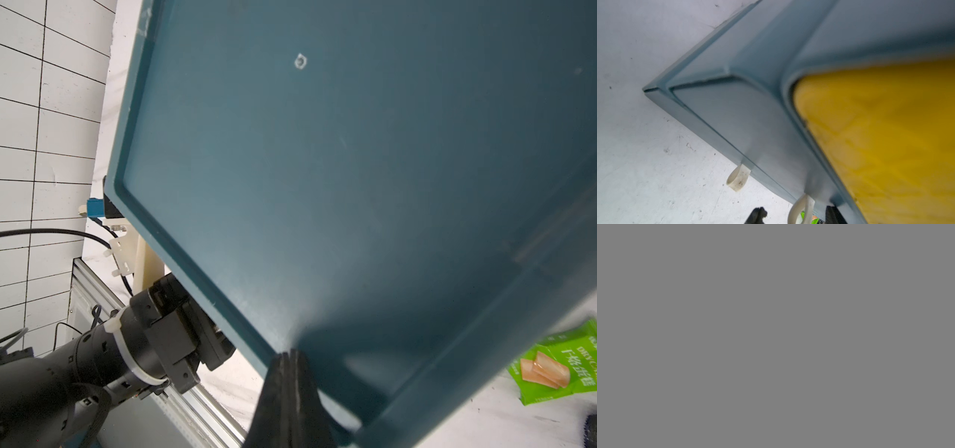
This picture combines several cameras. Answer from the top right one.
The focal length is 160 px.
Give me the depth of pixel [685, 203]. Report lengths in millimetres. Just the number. 156
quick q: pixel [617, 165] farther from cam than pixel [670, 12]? No
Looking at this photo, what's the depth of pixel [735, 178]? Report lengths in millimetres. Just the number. 143
